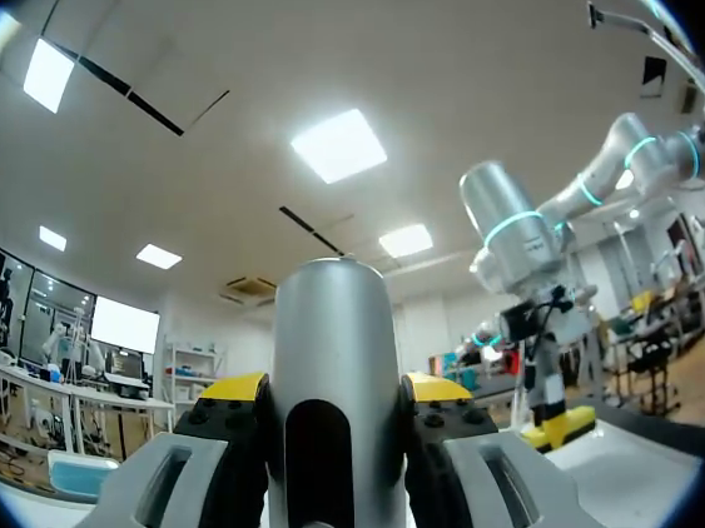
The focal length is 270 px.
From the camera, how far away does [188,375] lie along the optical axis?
3.557 meters

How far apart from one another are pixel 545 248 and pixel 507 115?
7.272ft

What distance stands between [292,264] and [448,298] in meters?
3.261

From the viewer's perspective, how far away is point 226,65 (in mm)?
1195

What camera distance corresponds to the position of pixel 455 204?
2851 millimetres

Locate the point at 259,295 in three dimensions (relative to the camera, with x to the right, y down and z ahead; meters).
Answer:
(-1.708, 0.595, 4.679)

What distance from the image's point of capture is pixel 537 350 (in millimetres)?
240

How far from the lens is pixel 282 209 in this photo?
2.641 metres

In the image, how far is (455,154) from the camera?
85.08 inches

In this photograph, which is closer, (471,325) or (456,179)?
(456,179)

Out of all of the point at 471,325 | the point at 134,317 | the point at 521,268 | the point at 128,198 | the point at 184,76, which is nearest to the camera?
the point at 521,268

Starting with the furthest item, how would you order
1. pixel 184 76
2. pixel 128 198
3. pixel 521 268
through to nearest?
pixel 128 198 > pixel 184 76 > pixel 521 268

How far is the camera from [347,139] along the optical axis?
188.4cm

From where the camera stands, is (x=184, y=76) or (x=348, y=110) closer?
(x=184, y=76)

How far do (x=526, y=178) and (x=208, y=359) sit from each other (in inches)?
234.17

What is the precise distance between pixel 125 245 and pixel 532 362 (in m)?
4.191

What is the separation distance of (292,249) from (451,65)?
276.6 cm

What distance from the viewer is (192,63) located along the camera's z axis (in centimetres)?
109.0

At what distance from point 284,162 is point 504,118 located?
6.390 ft

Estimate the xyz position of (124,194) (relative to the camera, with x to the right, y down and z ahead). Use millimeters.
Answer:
(-2369, -730, 1937)

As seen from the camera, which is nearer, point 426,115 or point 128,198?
point 426,115

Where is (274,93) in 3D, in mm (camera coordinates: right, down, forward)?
(-517, -1169, 1481)

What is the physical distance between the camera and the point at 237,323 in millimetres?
5223
